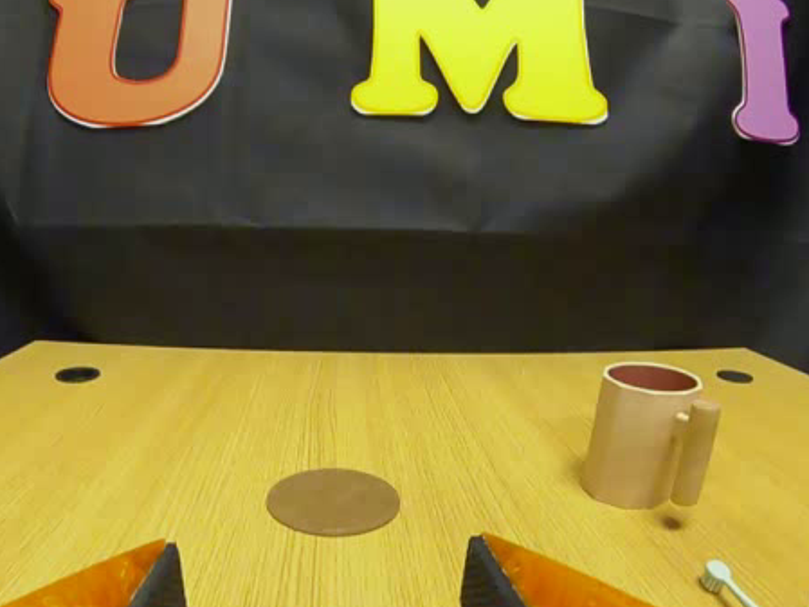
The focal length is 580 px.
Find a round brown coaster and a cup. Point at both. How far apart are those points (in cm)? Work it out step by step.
Round brown coaster: at (334, 503), depth ≈ 37.2 cm
Cup: at (644, 434), depth ≈ 32.7 cm
Gap across the image ≈ 20.9 cm
Depth gap = 37.2 - 32.7 = 4.5 cm
Total distance = √(gap across the image² + depth gap²) = √(20.9² + 4.5²) = 21.4 cm
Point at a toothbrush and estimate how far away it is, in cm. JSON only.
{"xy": [721, 579], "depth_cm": 23.7}
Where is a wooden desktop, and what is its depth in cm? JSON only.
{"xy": [87, 467], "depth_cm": 39.6}
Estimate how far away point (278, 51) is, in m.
0.655
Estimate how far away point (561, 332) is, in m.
0.724
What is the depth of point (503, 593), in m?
0.112
